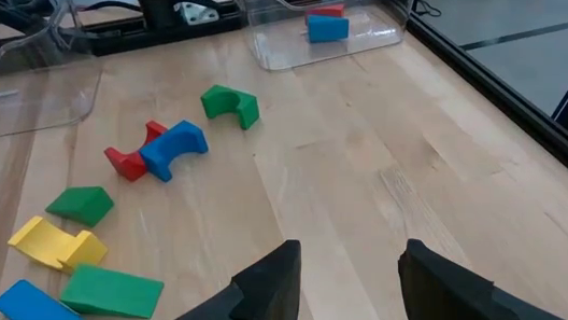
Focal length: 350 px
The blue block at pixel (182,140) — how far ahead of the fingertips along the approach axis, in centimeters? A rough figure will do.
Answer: 27 cm.
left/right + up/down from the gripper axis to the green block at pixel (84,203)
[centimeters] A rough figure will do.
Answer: 23 cm to the left and 6 cm down.
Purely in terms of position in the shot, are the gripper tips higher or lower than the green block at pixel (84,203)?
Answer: Lower.
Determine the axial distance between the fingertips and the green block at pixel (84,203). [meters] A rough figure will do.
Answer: 0.19 m.
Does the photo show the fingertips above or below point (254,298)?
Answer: Above.
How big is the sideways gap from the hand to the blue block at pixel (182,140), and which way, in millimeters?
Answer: 160 mm to the left.
